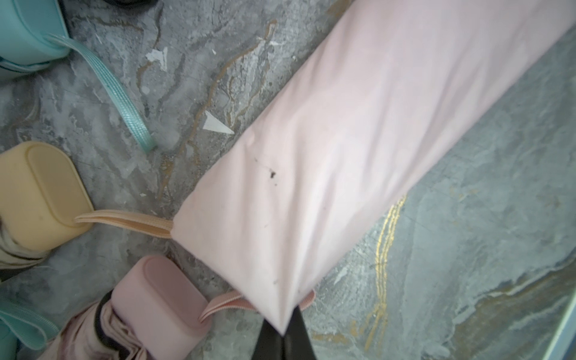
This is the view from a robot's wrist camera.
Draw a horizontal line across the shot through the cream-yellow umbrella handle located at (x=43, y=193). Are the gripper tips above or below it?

The gripper tips appear below the cream-yellow umbrella handle located at (x=43, y=193) in the shot.

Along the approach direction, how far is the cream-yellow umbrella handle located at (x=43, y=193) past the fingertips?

About 2.8 centimetres along the axis.

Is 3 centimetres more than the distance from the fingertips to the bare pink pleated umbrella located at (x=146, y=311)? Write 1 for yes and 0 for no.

0

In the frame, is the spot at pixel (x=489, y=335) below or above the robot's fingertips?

The spot at pixel (x=489, y=335) appears below the robot's fingertips in the frame.

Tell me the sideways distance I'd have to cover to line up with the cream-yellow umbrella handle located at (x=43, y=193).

Something like 12.2 centimetres left.

